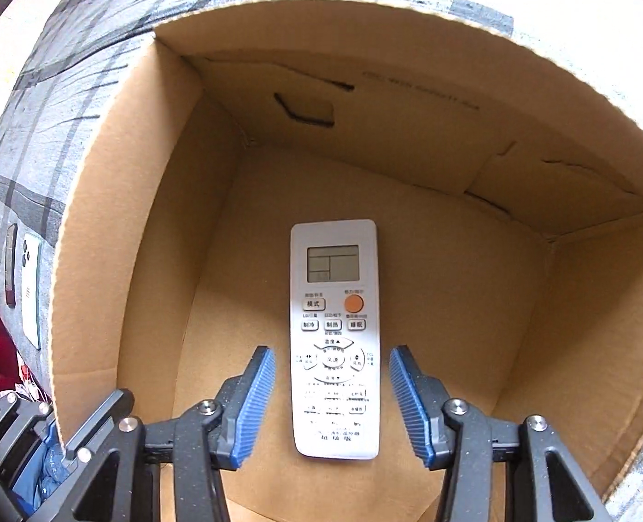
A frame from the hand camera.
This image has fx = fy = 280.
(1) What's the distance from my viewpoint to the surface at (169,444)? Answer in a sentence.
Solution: The distance from the camera to the surface at (169,444) is 61 mm.
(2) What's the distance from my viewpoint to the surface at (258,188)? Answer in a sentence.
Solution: In this image, the depth of the surface at (258,188) is roughly 174 mm.
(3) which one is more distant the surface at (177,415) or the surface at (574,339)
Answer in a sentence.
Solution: Given the surface at (177,415) and the surface at (574,339), the farther one from the lens is the surface at (177,415).
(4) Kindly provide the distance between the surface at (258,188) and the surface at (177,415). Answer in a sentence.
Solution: Taking depth into account, the surface at (258,188) and the surface at (177,415) are 186 mm apart.
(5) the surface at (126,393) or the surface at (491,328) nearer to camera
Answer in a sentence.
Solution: Looking at the surface at (126,393) and the surface at (491,328), the camera sits closer to the surface at (126,393).
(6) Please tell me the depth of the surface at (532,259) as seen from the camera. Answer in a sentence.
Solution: The surface at (532,259) lies at roughly 137 mm from the camera.
